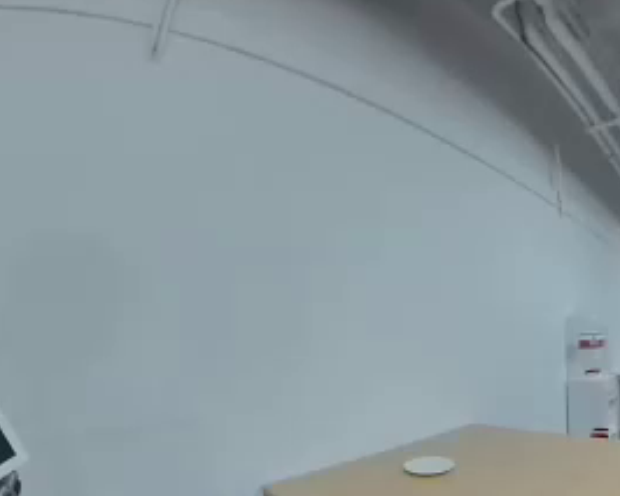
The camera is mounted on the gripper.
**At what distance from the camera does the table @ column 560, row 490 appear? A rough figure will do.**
Roughly 21 inches

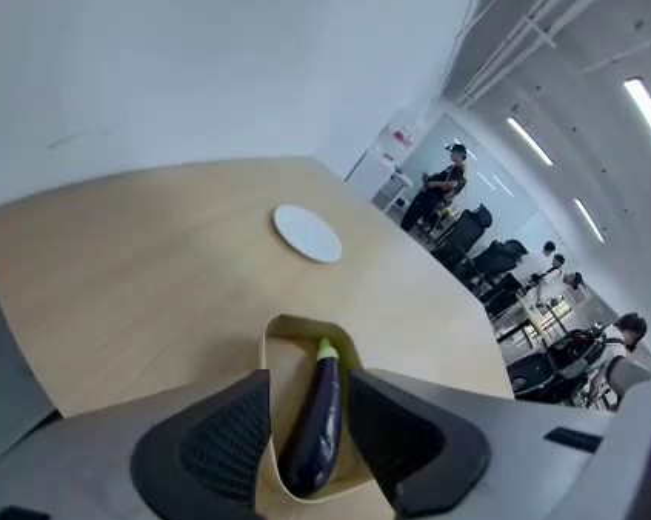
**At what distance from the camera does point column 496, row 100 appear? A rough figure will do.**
Roughly 132 inches

